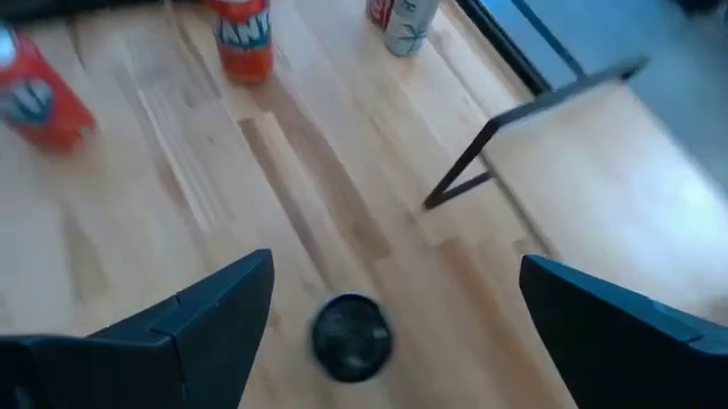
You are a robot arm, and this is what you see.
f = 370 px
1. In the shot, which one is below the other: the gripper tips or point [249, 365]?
Point [249, 365].
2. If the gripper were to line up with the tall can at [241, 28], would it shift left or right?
Left.
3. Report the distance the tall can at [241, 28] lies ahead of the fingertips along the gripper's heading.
33.0 cm.
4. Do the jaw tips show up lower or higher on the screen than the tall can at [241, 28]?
Lower.
